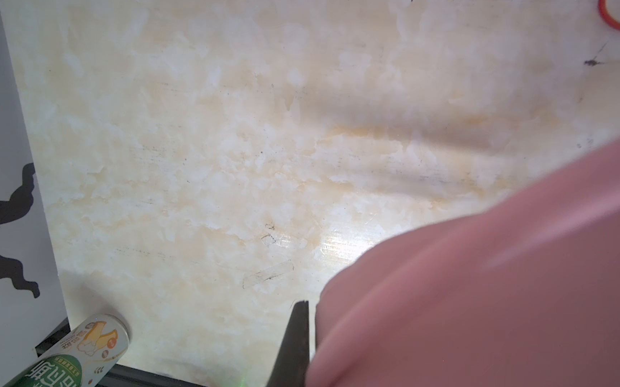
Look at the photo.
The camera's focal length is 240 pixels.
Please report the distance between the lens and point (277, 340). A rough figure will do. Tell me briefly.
In this image, the depth of point (277, 340) is roughly 305mm.
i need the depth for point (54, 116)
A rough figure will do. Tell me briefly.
From where the picture was taken, point (54, 116) is about 261mm away.
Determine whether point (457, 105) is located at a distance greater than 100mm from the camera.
yes
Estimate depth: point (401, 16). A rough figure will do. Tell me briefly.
The distance from the camera to point (401, 16) is 183mm.
